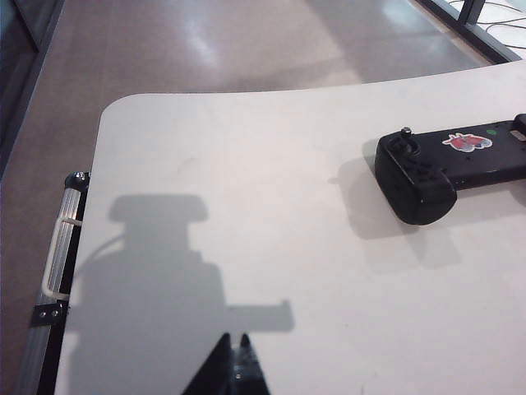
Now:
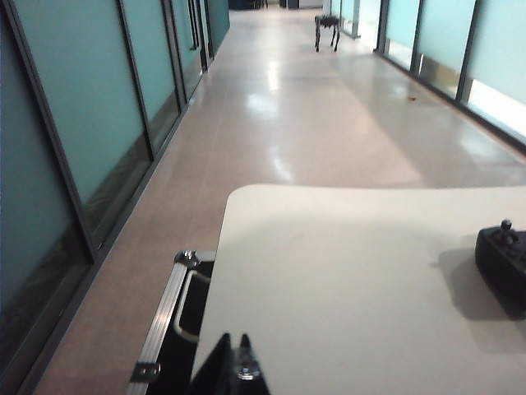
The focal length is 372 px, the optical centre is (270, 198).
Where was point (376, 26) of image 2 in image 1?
out of view
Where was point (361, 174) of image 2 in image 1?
[282, 53]
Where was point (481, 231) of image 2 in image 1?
[381, 139]
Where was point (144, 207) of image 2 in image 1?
[37, 111]
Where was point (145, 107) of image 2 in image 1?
out of view
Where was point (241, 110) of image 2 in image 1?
out of view
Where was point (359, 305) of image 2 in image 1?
[253, 238]
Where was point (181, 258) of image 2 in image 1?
[71, 182]
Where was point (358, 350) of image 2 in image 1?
[249, 292]
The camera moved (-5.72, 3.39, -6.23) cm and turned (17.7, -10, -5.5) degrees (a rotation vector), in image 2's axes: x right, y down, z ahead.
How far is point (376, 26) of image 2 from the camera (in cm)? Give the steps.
Same point in image 1: out of view, so can't triangulate
Depth ≈ 501.1 cm
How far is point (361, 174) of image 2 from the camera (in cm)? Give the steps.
Same point in image 1: (282, 53)
Lens distortion: small
Corrected for the turn = (282, 53) rotated by (-17.7, 10, 5.5) degrees = (353, 178)
Parallax in x = 353 − 361 = -8 px, too small to triangulate
Depth ≈ 214.7 cm
